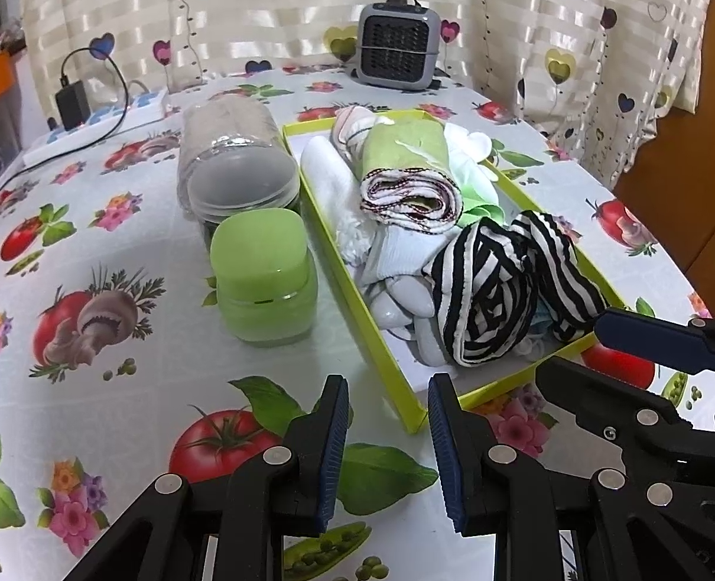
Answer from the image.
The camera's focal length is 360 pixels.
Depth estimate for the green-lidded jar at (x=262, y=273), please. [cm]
About 15.7 cm
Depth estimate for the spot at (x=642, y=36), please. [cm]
About 47.2 cm
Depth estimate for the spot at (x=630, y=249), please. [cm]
About 26.8 cm
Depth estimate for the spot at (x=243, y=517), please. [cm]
About 5.9 cm
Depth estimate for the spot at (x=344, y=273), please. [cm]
About 19.2 cm
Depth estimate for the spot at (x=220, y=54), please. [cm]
About 48.7 cm
